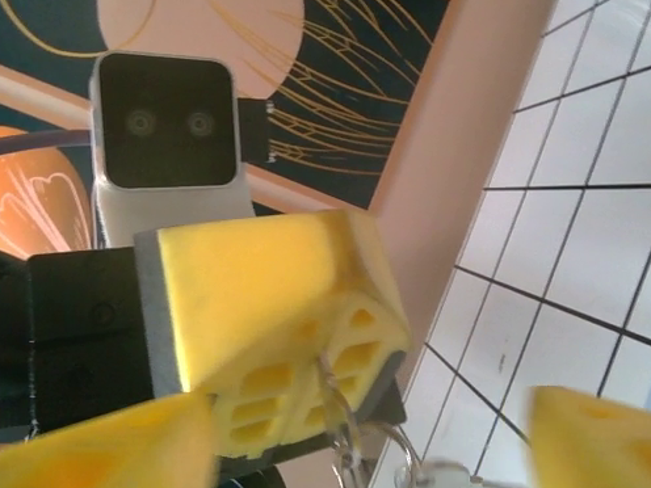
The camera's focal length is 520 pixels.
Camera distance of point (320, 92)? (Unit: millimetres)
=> 669
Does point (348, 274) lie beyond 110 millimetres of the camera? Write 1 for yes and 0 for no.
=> 0
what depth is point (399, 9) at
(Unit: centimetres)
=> 67
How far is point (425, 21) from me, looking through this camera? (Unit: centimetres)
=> 67
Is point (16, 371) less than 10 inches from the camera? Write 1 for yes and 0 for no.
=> 1
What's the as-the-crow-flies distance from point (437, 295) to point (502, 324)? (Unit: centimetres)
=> 19
